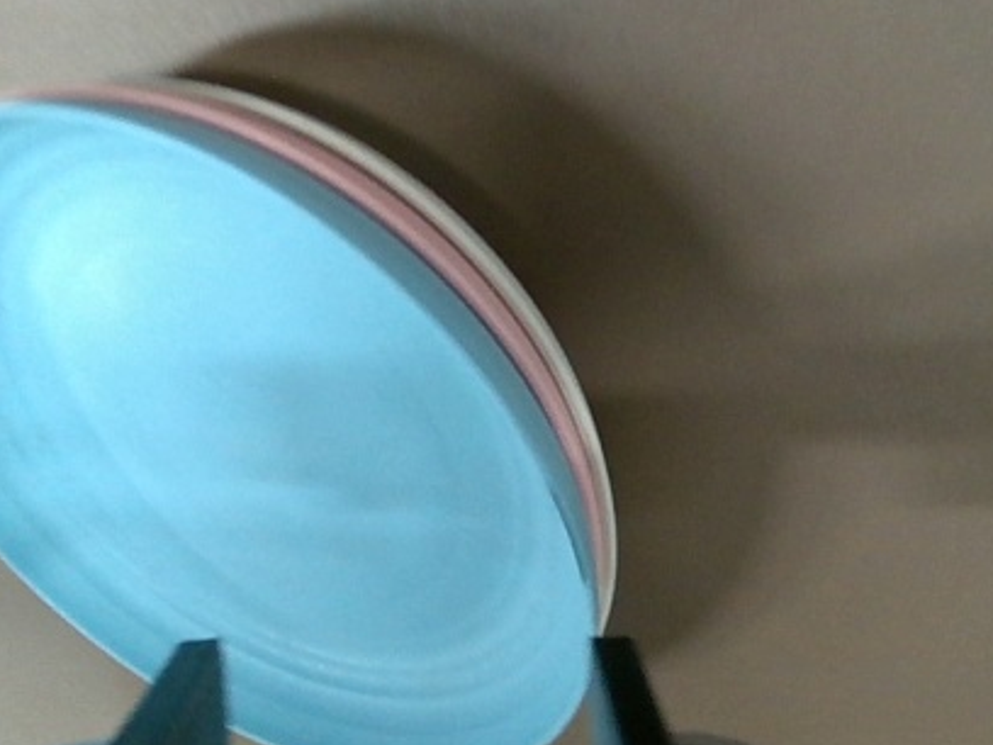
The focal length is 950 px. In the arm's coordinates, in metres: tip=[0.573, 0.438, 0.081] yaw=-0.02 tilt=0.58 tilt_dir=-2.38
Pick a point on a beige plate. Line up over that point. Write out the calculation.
Beige plate: at (568, 388)
Going straight down, the gripper lands at: (514, 505)
Error right in the image ~ 0.012 m
Error up in the image ~ 0.036 m
Image right, in the arm's axes = (cos(yaw), sin(yaw)) = (cos(-0.02), sin(-0.02)) = (1.000, -0.020)
Image up, in the arm's axes = (-sin(yaw), cos(yaw)) = (0.020, 1.000)
Move = error right * image right + error up * image up = 0.012 * (1.000, -0.020) + 0.036 * (0.020, 1.000) = (0.013, 0.036) m
Target = tip + move = (0.573, 0.438) + (0.013, 0.036) = (0.586, 0.474) m
Distance to move = sqrt(0.013**2 + 0.036**2) = 0.038 m
Lined up to begin with (within 0.02 m)? 0.038 >= 0.02, so no
